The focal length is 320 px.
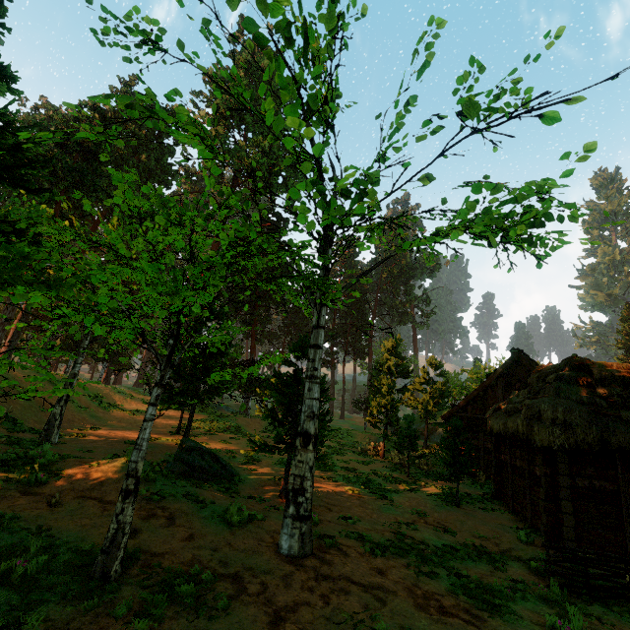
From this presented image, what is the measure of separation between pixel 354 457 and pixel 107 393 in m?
21.6

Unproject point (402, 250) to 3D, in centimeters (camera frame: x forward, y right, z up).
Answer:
(777, 215, 159)

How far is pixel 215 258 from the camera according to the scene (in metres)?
4.35

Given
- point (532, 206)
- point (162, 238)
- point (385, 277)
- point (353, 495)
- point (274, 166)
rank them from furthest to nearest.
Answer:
point (385, 277)
point (274, 166)
point (353, 495)
point (532, 206)
point (162, 238)

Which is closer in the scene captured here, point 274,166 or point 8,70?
point 8,70

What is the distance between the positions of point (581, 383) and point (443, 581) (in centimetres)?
907

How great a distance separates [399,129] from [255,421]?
29636 mm

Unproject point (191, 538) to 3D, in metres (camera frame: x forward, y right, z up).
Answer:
(6.92, -2.71, -4.92)

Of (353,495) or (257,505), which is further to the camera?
(353,495)

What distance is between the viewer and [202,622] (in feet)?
15.0

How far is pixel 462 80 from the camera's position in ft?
24.6

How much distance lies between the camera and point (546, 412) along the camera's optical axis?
36.0 feet

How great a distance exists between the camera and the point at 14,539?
5.90 metres

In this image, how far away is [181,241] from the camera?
13.6 feet

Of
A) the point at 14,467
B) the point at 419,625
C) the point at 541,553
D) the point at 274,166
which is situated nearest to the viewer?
the point at 419,625

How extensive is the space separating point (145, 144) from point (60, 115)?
7.96 meters

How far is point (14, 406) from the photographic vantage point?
17.4 m

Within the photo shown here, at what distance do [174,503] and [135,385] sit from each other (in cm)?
4721

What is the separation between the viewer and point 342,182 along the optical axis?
6.59 m

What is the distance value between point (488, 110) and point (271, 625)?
11.5 m

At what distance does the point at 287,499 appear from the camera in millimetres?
7355

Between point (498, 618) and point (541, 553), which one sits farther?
point (541, 553)

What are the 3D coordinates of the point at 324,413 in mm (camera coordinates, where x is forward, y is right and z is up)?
(12242, 363, -3845)
